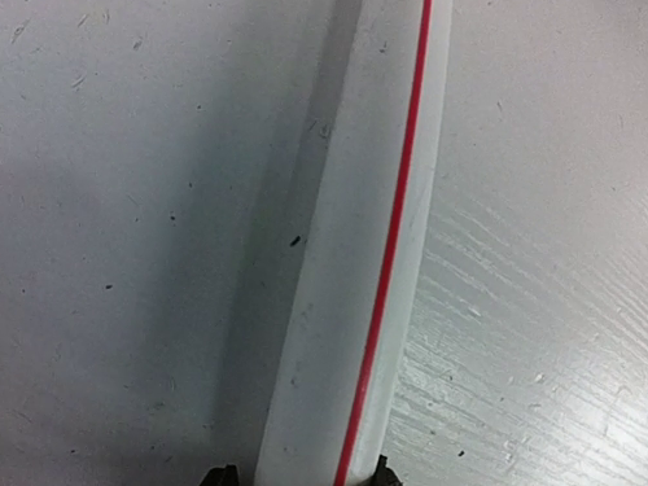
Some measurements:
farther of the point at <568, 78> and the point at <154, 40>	the point at <568, 78>
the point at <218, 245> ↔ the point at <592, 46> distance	0.184 m
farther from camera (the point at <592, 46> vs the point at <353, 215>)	the point at <592, 46>
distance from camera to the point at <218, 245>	0.098 m
